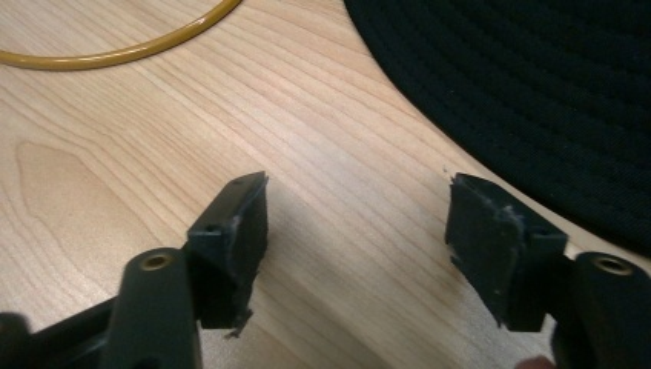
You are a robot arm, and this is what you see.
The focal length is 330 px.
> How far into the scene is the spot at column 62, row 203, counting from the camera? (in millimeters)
116
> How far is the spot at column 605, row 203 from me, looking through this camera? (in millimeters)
106
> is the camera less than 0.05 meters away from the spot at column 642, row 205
Nope
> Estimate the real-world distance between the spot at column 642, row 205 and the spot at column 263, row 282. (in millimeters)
120
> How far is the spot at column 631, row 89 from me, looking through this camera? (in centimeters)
10.1
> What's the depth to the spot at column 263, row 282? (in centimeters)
10.3
